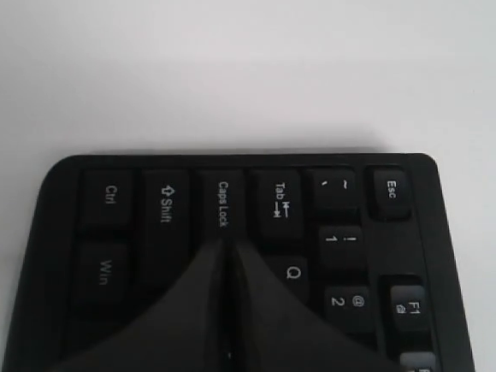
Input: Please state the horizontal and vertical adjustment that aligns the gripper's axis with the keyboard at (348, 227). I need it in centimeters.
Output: 4.0 centimeters to the right, 0.8 centimeters up
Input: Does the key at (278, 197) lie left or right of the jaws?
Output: right
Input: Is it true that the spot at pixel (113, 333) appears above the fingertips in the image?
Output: no
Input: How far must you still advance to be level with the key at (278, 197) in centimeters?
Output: 2.8 centimeters
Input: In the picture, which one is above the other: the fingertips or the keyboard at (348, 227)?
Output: the keyboard at (348, 227)
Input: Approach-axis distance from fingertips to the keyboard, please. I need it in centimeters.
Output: 2.2 centimeters
